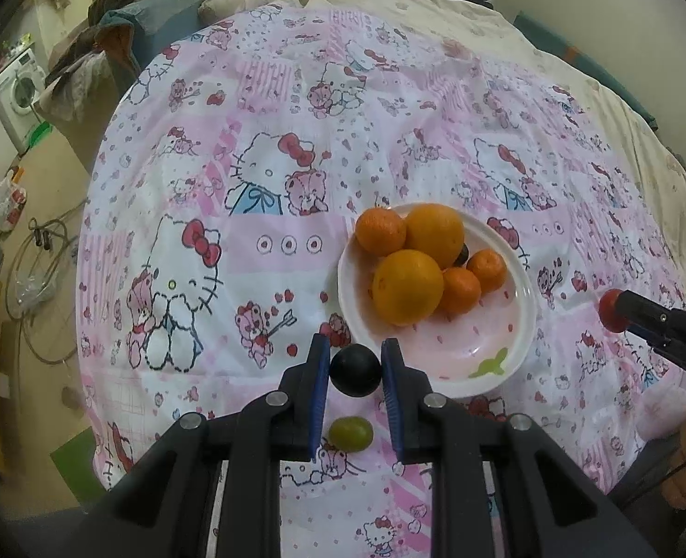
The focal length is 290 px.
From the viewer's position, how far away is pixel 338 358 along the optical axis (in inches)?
4.60

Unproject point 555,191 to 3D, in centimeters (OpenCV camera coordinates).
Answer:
(31.5, -12.9, 32.3)

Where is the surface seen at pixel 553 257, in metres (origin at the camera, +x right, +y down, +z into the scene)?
(0.264, -0.026, 0.287)

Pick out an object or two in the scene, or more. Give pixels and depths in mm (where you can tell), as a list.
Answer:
- white plate (514, 310): 250 mm
- dark fruit (463, 253)
- cream quilt (491, 26)
- washing machine (18, 86)
- green grape (351, 433): 184 mm
- dark round grape (354, 369): 113 mm

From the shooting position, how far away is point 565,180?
0.328 m

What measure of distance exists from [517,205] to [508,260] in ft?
0.342

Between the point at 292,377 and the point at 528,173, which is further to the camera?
the point at 528,173

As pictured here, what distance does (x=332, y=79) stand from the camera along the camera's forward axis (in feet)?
1.200

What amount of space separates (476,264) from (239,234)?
225 mm

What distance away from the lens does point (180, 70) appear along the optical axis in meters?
0.278

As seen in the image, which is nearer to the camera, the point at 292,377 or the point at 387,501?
the point at 292,377

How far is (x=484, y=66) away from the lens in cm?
51.4

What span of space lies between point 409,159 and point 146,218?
30.3cm

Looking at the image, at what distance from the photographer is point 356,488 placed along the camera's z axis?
17.6 centimetres

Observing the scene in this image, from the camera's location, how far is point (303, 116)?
0.342 metres

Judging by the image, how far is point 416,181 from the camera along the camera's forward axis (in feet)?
1.032

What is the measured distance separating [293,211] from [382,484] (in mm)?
256

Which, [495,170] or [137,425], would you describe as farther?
[495,170]
